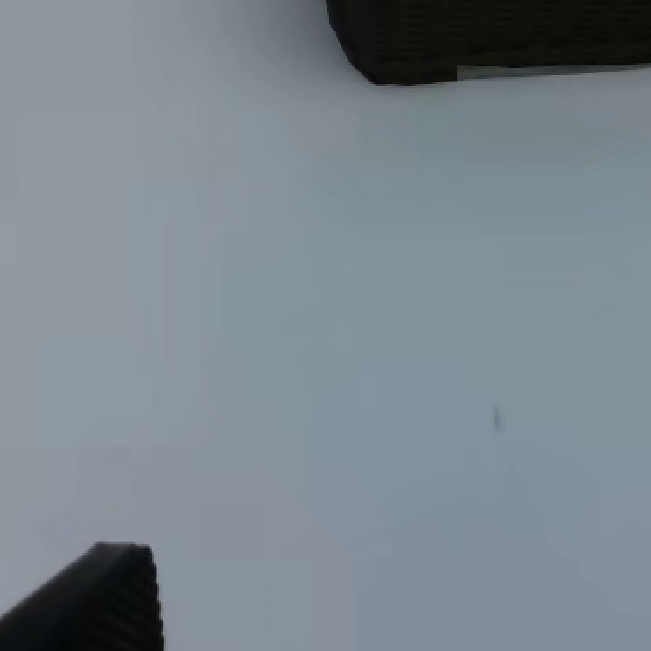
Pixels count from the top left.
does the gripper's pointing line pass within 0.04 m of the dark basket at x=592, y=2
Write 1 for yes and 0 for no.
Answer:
0
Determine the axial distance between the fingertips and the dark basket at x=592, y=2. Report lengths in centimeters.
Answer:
About 38.4 cm
